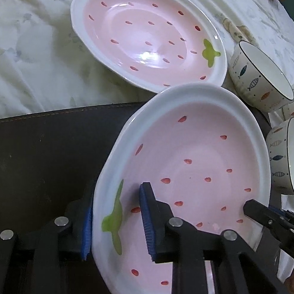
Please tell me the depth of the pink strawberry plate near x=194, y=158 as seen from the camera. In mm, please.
It's 154 mm away.

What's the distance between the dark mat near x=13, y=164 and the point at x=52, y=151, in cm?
~3.5 cm

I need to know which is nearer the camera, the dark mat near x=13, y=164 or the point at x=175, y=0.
The dark mat near x=13, y=164 is nearer.

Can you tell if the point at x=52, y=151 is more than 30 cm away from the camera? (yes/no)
no

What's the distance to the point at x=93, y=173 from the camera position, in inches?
Roughly 5.5 in.

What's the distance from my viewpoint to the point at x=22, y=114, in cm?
Around 12.3 cm.

